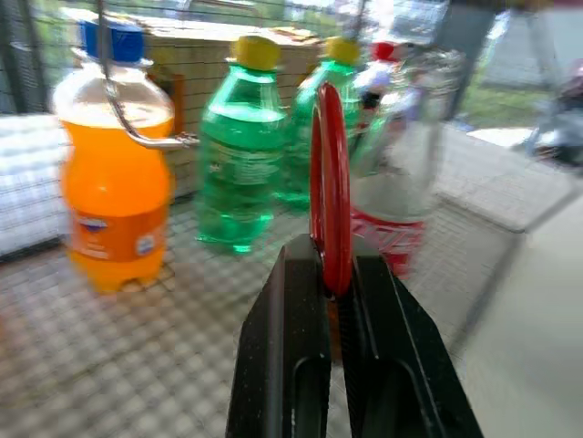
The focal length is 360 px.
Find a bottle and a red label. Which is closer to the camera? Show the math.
Bottle: at (243, 118), depth ≈ 23.1 cm
Red label: at (102, 237), depth ≈ 20.6 cm
Comparison: 20.6 < 23.1
Closer: red label
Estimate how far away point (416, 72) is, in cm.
15.7
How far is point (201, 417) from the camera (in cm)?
17.5
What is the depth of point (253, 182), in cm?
25.0
